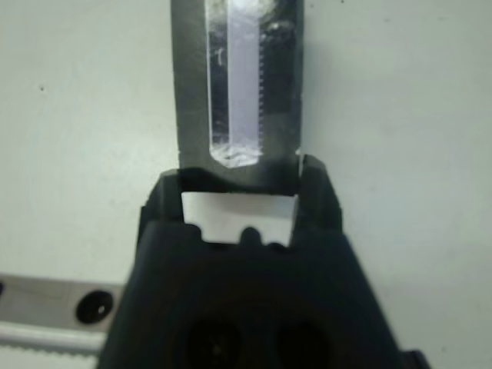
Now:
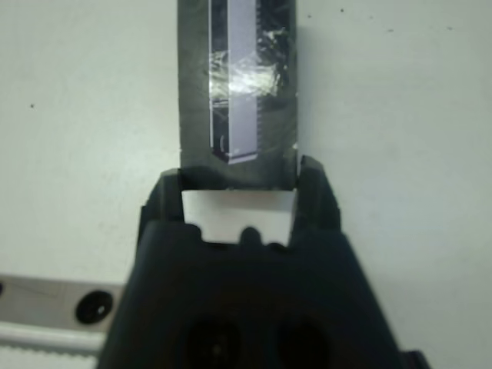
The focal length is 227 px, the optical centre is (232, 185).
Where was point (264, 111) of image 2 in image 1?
moved
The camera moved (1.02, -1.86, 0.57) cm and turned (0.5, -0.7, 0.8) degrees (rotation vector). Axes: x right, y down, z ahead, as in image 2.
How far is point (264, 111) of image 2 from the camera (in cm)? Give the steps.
Same point in image 1: it moved, so can't triangulate
Depth by eye ≈ 10.8 cm
